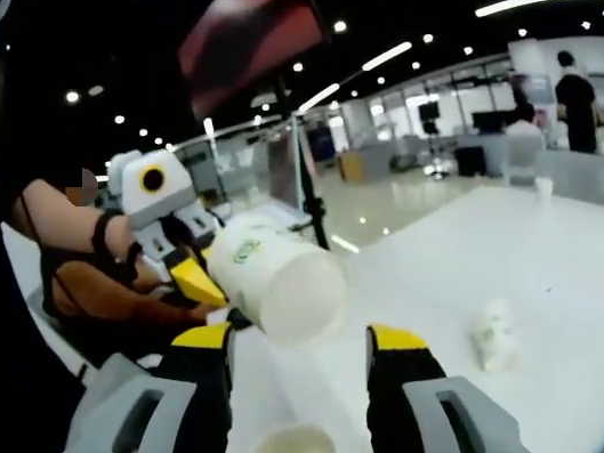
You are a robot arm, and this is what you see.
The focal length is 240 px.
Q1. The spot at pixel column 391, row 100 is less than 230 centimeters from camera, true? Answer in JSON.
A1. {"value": false}

